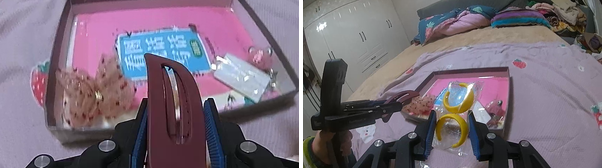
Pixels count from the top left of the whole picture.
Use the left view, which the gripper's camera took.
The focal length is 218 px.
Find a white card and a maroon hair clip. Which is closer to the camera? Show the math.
White card: at (242, 76), depth ≈ 27.8 cm
Maroon hair clip: at (174, 125), depth ≈ 10.4 cm
Comparison: 10.4 < 27.8
Closer: maroon hair clip
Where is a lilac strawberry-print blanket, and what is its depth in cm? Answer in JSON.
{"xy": [0, 48], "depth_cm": 25.1}
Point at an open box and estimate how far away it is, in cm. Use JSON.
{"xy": [265, 29], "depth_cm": 32.6}
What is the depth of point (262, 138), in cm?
23.3
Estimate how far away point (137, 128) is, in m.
0.093
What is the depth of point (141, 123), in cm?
9.8
